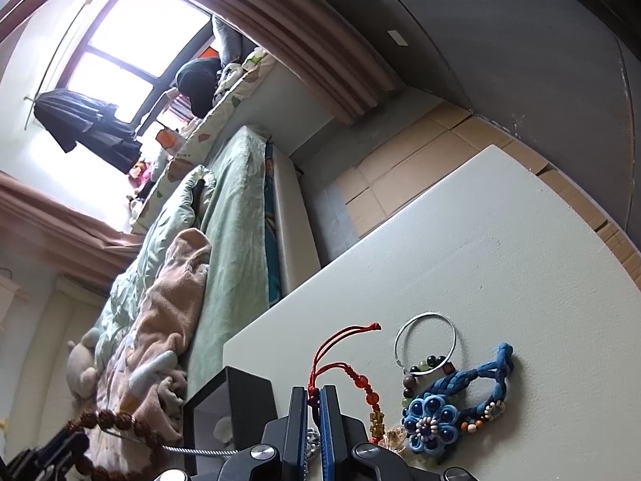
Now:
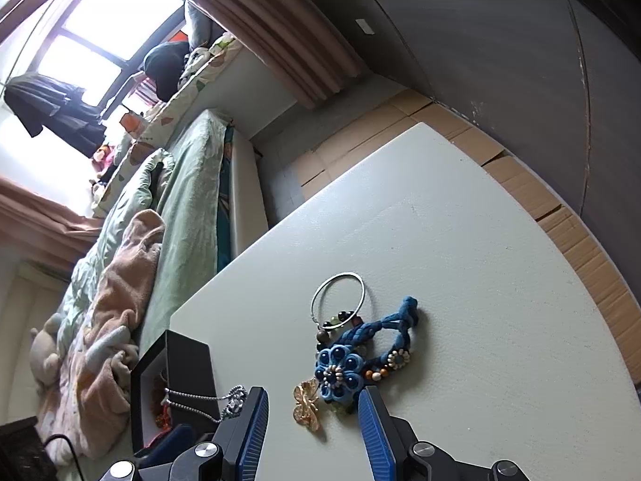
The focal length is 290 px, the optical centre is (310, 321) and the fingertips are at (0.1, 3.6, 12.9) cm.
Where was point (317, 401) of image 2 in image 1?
[404, 451]
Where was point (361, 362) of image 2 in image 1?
[456, 413]
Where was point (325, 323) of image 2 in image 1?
[413, 368]
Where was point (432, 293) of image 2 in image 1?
[520, 337]
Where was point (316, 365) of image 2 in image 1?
[405, 414]
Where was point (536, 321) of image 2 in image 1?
[619, 368]
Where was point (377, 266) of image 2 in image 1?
[462, 305]
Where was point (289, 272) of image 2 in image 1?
[364, 308]
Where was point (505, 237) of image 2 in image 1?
[591, 279]
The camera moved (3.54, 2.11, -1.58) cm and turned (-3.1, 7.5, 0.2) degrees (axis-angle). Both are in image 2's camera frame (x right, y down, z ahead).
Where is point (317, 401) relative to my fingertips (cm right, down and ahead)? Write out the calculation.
Match in image 1: (404, 451)
Lens distortion: too large to triangulate
Depth by eye ≈ 21.0 cm
Right of the camera = (x - centre x) · depth / focal length = (317 - 310) · 21.0 / 290 = 0.5 cm
Down from the camera = (y - centre y) · depth / focal length = (401 - 321) · 21.0 / 290 = 5.8 cm
From the fingertips = (right, down, depth) - fingertips = (0.5, 5.8, 21.0) - (0.1, 3.6, 12.9) = (0.4, 2.2, 8.1) cm
Between the fingers? no
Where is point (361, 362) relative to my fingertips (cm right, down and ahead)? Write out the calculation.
Match in image 1: (456, 413)
Lens distortion: too large to triangulate
Depth by eye ≈ 18.3 cm
Right of the camera = (x - centre x) · depth / focal length = (361 - 310) · 18.3 / 290 = 3.2 cm
Down from the camera = (y - centre y) · depth / focal length = (362 - 321) · 18.3 / 290 = 2.6 cm
From the fingertips = (right, down, depth) - fingertips = (3.2, 2.6, 18.3) - (0.1, 3.6, 12.9) = (3.1, -1.0, 5.4) cm
Between the fingers? no
